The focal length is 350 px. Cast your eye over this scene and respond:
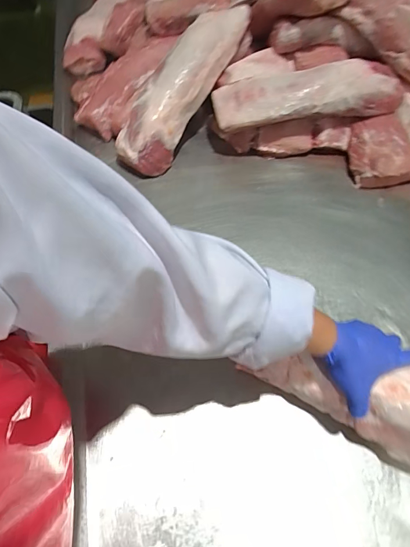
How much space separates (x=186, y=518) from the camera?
0.46m

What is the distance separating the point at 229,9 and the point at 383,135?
0.50m

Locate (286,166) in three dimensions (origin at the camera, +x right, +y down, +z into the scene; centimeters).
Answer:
(18.9, -25.0, 82.4)

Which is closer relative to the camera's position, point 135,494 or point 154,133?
point 135,494

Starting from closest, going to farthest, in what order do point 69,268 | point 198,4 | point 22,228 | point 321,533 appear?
point 22,228 → point 69,268 → point 321,533 → point 198,4

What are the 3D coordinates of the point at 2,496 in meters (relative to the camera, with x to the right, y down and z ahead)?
(-0.132, 0.145, 0.232)

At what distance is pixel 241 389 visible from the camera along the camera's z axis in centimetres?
54.8

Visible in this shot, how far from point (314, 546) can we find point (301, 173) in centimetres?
67.5

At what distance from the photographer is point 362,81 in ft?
2.50

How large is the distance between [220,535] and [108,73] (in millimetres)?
1028

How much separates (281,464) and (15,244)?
46.5cm

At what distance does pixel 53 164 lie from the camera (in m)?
0.22

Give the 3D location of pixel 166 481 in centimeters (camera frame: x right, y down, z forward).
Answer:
(-5.2, 28.0, 48.7)

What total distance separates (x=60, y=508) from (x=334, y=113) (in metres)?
0.84

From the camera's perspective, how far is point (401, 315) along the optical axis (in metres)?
0.61

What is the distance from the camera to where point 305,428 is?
0.52 metres

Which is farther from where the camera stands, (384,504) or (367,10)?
(367,10)

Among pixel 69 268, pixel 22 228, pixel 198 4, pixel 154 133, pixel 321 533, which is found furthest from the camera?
pixel 198 4

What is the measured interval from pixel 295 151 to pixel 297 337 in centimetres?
59.4

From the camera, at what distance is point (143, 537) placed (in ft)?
1.47

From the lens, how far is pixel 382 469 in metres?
0.49

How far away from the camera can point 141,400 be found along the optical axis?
539 mm

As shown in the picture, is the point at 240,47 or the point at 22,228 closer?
the point at 22,228
